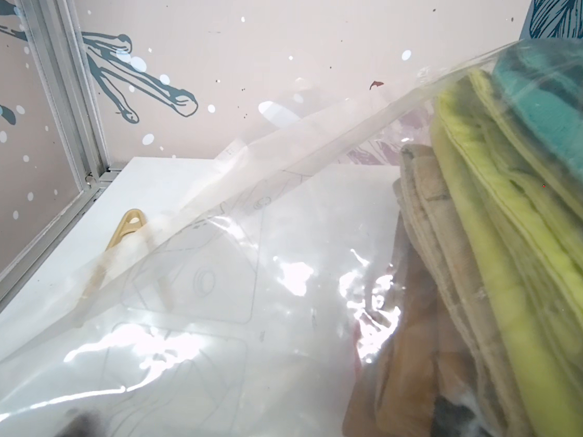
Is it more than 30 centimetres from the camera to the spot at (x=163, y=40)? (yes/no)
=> Yes.
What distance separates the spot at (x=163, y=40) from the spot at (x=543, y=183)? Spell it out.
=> Forty-four centimetres.
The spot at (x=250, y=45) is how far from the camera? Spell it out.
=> Forty-four centimetres.
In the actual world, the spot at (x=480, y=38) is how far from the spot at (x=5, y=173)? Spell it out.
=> Fifty-six centimetres.
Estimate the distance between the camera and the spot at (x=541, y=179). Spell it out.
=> Twelve centimetres.
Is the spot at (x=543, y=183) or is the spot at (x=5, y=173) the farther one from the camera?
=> The spot at (x=5, y=173).
